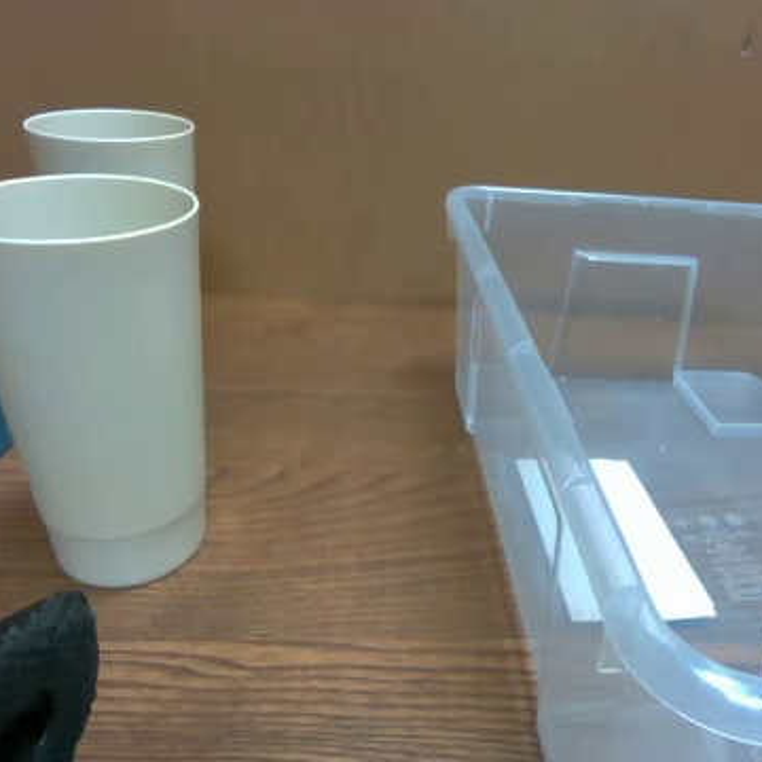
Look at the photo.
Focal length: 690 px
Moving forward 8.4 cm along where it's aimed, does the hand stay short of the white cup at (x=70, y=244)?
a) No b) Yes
b
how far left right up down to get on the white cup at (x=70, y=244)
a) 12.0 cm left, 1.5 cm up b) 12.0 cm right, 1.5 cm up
a
